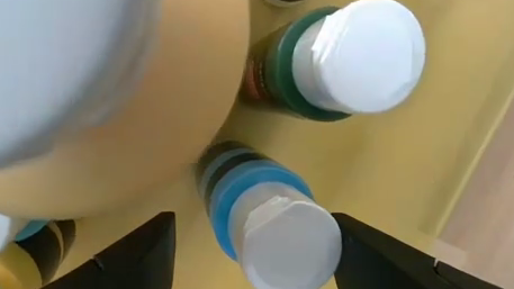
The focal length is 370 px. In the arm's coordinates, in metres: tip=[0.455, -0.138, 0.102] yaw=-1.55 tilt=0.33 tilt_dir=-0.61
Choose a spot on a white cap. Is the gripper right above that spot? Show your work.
White cap: pixel (278, 245)
Going straight down, the gripper lands at: (252, 234)
Gap right in the picture ≈ 0.000 m
Gap up in the picture ≈ 0.002 m
Picture right, in the arm's axes = (cos(yaw), sin(yaw)) = (cos(-1.55), sin(-1.55)) = (0.021, -1.000)
Picture up, in the arm's axes = (-sin(yaw), cos(yaw)) = (1.000, 0.021)
Move = gap right × picture right + gap up × picture up = 0.000 × (0.021, -1.000) + 0.002 × (1.000, 0.021) = (0.002, 0.000) m
Goal = tip + move = (0.455, -0.138) + (0.002, 0.000) = (0.457, -0.138) m
Length of the move = √(0.002² + 0.000²) = 0.002 m
Lined up (within 0.02 m)? 0.002 < 0.02, so yes
